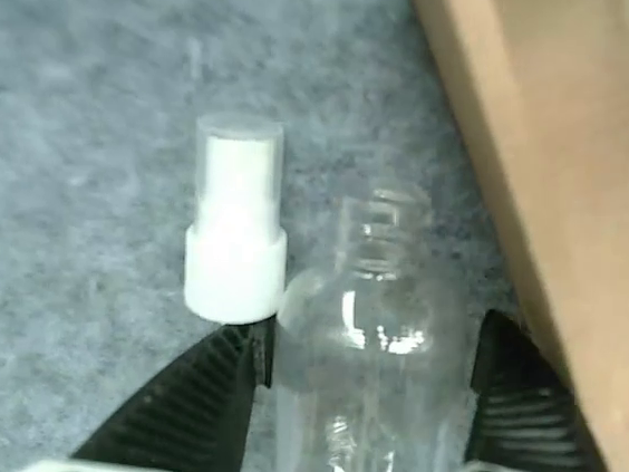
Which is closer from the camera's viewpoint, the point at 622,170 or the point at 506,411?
the point at 506,411

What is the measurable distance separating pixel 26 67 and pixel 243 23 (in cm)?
4.9

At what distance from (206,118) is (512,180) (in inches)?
2.69

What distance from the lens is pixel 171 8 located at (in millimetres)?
104

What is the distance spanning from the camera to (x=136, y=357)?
13.8 cm

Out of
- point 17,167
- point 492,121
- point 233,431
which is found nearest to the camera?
point 492,121

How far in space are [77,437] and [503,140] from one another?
0.479 ft

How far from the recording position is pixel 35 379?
14.3 centimetres

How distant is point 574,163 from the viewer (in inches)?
4.41

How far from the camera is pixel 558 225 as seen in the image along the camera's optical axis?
7.6 cm

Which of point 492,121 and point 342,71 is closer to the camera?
point 492,121

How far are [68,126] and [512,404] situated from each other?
0.356 ft

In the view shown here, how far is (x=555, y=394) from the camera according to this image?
0.090m

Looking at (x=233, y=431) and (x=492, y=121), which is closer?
(x=492, y=121)

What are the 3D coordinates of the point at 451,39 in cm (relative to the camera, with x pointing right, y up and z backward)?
(2.0, 2.9, -7.4)

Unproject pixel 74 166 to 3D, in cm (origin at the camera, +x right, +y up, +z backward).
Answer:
(-5.6, 1.6, -11.8)

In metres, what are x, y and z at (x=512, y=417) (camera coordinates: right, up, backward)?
(0.034, -0.031, -0.087)

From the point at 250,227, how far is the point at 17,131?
6.0 cm

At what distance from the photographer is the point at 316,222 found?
0.398ft

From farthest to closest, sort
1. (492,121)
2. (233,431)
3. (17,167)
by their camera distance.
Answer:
1. (17,167)
2. (233,431)
3. (492,121)

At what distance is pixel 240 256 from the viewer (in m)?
0.104

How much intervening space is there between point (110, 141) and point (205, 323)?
0.168 ft

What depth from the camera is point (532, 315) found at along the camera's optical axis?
0.107 m
